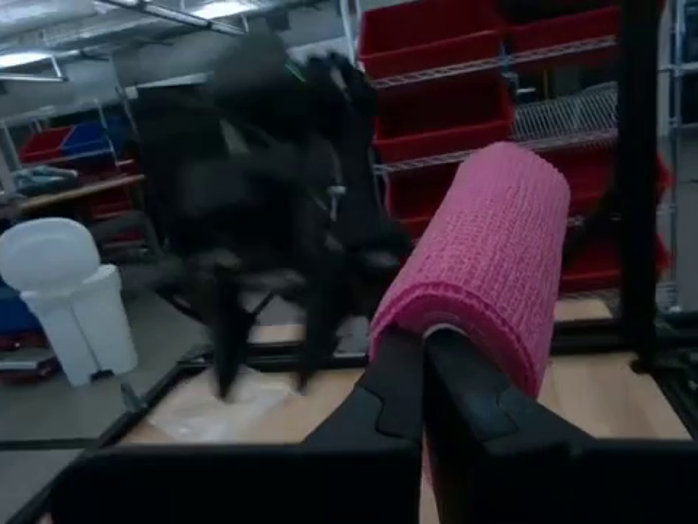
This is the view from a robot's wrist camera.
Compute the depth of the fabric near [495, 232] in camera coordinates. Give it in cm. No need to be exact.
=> Somewhere near 12 centimetres.
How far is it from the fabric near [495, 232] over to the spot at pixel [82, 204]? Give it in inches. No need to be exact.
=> 161 inches or so.
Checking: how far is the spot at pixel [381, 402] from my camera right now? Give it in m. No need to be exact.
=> Close to 0.07 metres.
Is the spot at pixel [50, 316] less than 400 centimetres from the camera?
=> Yes.
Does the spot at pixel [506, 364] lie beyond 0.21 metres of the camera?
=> No.
